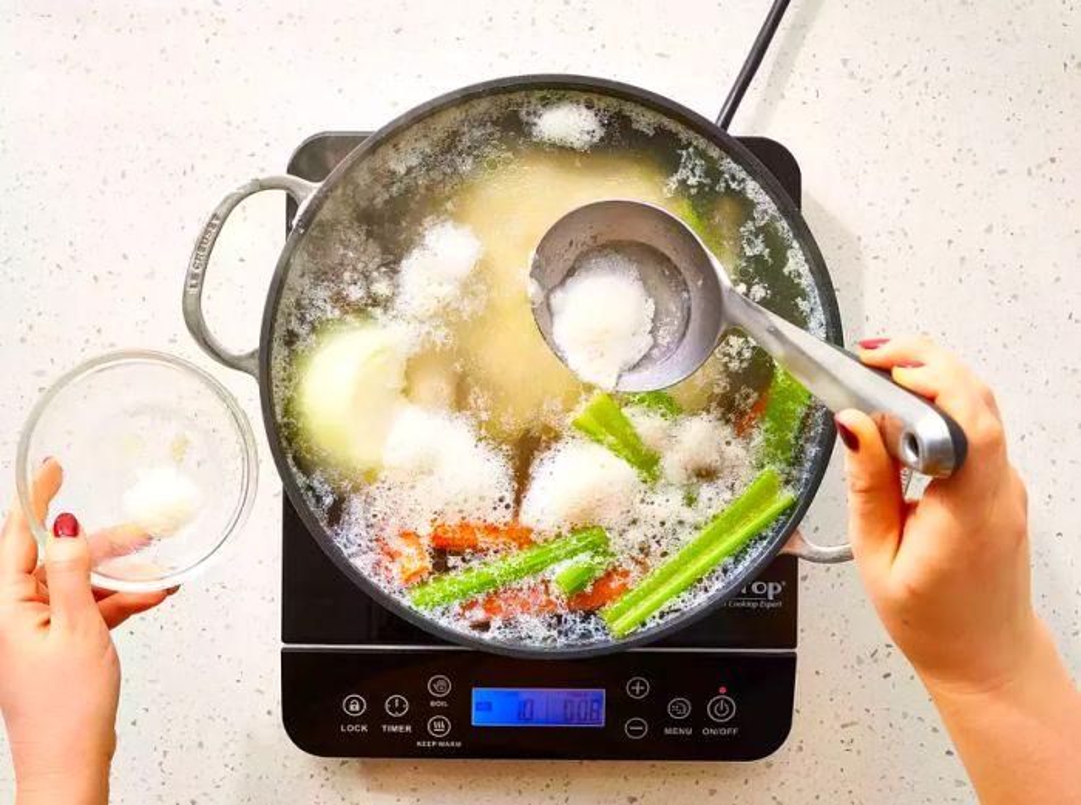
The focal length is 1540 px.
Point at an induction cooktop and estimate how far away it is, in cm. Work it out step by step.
Pixel: (527, 697)
Endpoints: (281, 614), (791, 697)
Size in the image = √((791 − 281)² + (697 − 614)²) = 517 px
Actual size ≈ 26.2 cm
Distance = focal length × actual size / size in the image = 1540 × 26.2 / 517 = 78.0 cm
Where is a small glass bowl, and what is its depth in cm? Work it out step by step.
Pixel: (142, 465)
Endpoints: (74, 370), (210, 561)
Size in the image = √((210 − 74)² + (561 − 370)²) = 234 px
Actual size ≈ 11.4 cm
Distance = focal length × actual size / size in the image = 1540 × 11.4 / 234 = 75.0 cm
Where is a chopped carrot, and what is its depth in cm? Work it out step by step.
Pixel: (547, 598)
Endpoints: (464, 611), (629, 586)
Size in the image = √((629 − 464)² + (611 − 586)²) = 167 px
Actual size ≈ 8.2 cm
Distance = focal length × actual size / size in the image = 1540 × 8.2 / 167 = 75.6 cm
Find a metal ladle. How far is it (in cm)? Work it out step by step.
Pixel: (725, 308)
Endpoints: (548, 230), (962, 453)
Size in the image = √((962 − 548)² + (453 − 230)²) = 470 px
Actual size ≈ 22.4 cm
Distance = focal length × actual size / size in the image = 1540 × 22.4 / 470 = 73.4 cm
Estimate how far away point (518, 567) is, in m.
0.755
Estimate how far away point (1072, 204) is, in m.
0.825
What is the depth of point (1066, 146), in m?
0.826
